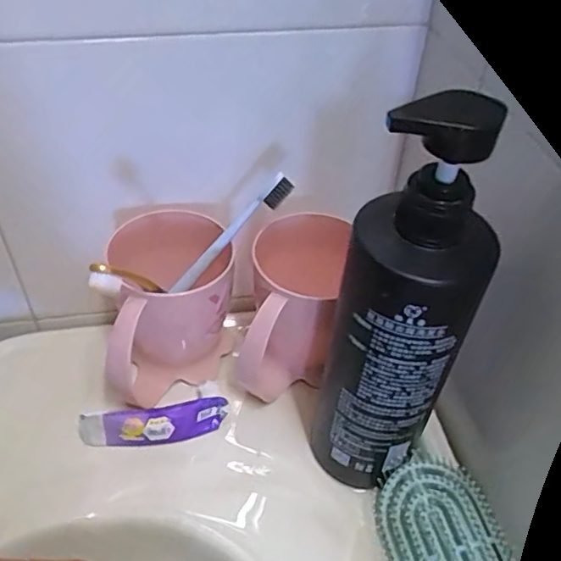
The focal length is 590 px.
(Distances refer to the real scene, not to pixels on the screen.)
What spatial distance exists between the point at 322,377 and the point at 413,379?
0.148m

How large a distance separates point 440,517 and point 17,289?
0.373 metres

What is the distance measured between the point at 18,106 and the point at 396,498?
0.399m

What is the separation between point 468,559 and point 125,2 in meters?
0.376

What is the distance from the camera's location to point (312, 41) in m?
0.408

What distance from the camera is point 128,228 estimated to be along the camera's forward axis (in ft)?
1.525

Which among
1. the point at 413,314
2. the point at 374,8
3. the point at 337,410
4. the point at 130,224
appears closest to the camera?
the point at 413,314

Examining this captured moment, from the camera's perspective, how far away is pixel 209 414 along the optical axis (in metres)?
0.447

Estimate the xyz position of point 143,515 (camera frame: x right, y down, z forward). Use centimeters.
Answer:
(-9.5, 16.3, 40.8)

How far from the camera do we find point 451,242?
29.0cm

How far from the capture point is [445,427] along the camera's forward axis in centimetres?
43.8

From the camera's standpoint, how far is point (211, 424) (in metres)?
0.448

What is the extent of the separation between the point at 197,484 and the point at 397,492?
0.471 feet

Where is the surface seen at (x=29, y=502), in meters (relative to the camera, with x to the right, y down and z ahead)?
(-0.174, 0.154, 0.407)

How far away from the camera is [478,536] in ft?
1.215

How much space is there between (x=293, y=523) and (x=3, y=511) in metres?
0.199

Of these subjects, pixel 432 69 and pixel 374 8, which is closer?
pixel 374 8

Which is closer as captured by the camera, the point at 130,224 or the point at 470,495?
the point at 470,495

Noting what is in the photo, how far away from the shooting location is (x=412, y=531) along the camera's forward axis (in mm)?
386

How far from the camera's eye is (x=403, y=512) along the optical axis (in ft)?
1.288

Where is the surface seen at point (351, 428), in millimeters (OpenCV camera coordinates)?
(45, 94, 375)

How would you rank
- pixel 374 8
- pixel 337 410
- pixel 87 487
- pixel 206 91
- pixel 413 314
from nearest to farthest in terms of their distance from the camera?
pixel 413 314, pixel 374 8, pixel 337 410, pixel 87 487, pixel 206 91

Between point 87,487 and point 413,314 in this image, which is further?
point 87,487
